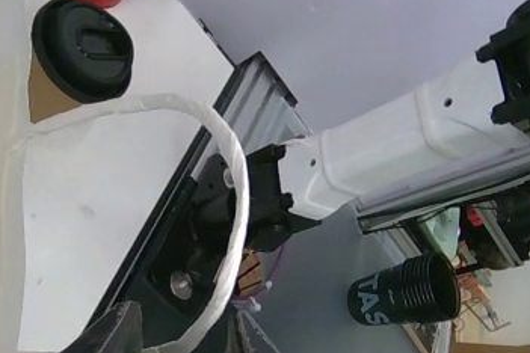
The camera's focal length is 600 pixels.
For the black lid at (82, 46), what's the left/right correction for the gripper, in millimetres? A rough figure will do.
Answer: 93mm left.
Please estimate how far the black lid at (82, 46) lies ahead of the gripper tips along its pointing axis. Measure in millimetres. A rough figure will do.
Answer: Estimated 330mm.
